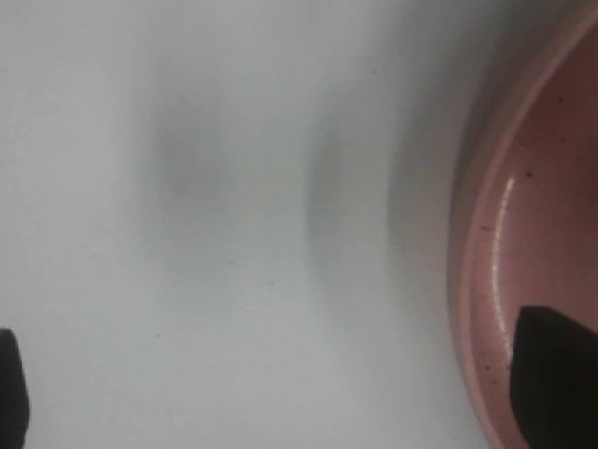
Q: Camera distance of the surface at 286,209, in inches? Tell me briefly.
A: Looking through the camera, the surface at 286,209 is about 7.9 in away.
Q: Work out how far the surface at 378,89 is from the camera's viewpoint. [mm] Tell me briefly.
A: In camera coordinates, the surface at 378,89 has a depth of 192 mm.
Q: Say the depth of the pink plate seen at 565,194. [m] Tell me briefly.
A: The depth of the pink plate seen at 565,194 is 0.205 m.
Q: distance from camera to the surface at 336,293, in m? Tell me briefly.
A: In this image, the depth of the surface at 336,293 is roughly 0.210 m.
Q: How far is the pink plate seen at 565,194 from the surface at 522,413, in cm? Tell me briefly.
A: distance from the pink plate seen at 565,194 to the surface at 522,413 is roughly 10.3 cm
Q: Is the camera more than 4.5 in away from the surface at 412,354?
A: Yes.
